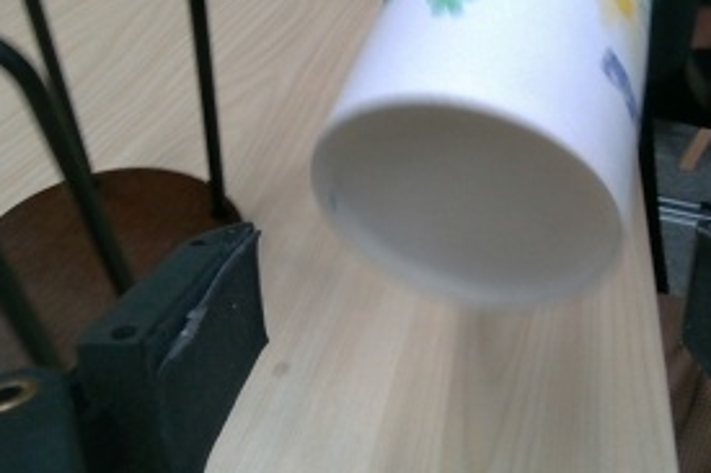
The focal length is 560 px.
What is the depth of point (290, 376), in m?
0.212
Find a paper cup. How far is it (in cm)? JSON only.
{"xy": [474, 158], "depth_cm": 8.8}
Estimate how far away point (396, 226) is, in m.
0.107
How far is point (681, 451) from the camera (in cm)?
27.1
